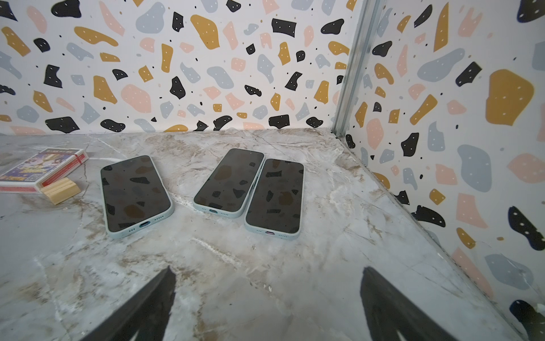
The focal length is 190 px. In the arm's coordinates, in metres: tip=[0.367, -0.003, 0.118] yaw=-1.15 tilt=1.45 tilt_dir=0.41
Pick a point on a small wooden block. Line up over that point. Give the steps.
Small wooden block: at (63, 188)
Going straight down, the gripper lands: below the picture
Error right in the picture ≈ -0.275 m
Error up in the picture ≈ 0.157 m
Picture right, in the arm's axes = (cos(yaw), sin(yaw)) = (cos(-1.15), sin(-1.15)) = (0.408, -0.913)
Picture up, in the arm's axes = (-sin(yaw), cos(yaw)) = (0.913, 0.408)
Move = error right × picture right + error up × picture up = -0.275 × (0.408, -0.913) + 0.157 × (0.913, 0.408) = (0.031, 0.315) m
Target = tip + move = (0.367, -0.003) + (0.031, 0.315) = (0.398, 0.312) m
Distance to move = √(0.031² + 0.315²) = 0.317 m
Lined up already (within 0.02 m)? 0.317 ≥ 0.02, so no
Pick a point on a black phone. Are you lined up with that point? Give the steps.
Black phone: at (138, 205)
Going straight down, the gripper lands: below the picture
Error right in the picture ≈ -0.164 m
Error up in the picture ≈ 0.137 m
Picture right, in the arm's axes = (cos(yaw), sin(yaw)) = (cos(-1.15), sin(-1.15)) = (0.408, -0.913)
Picture up, in the arm's axes = (-sin(yaw), cos(yaw)) = (0.913, 0.408)
Move = error right × picture right + error up × picture up = -0.164 × (0.408, -0.913) + 0.137 × (0.913, 0.408) = (0.058, 0.206) m
Target = tip + move = (0.367, -0.003) + (0.058, 0.206) = (0.425, 0.203) m
Distance to move = √(0.058² + 0.206²) = 0.214 m
Lined up (within 0.02 m)? 0.214 ≥ 0.02, so no
